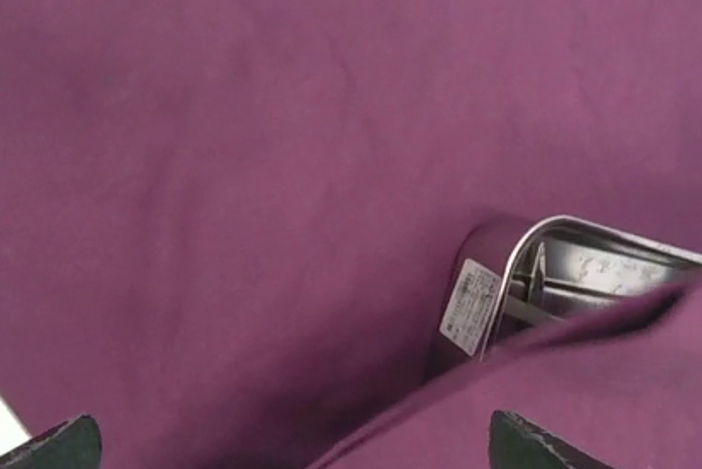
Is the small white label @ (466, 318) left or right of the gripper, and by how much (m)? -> right by 0.072 metres
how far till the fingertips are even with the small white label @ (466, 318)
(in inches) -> 4.9 inches
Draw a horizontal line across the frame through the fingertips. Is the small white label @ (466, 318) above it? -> yes
